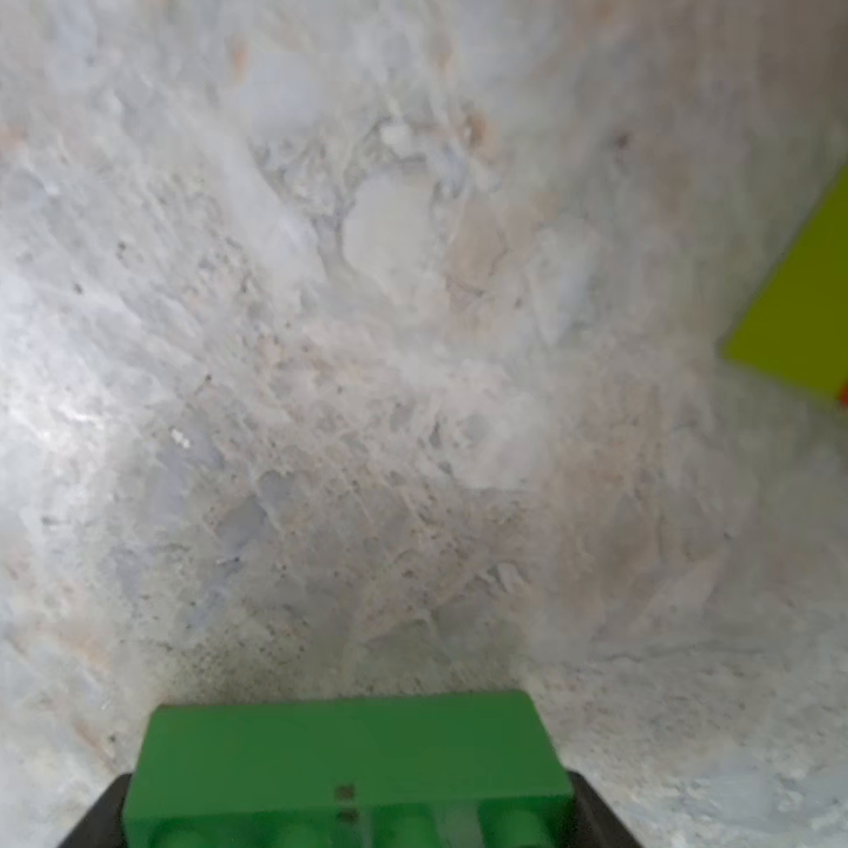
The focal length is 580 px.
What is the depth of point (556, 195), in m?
0.072
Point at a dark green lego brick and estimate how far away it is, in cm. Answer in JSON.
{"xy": [359, 823], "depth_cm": 7.9}
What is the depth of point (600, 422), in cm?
8.3
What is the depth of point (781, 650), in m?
0.101
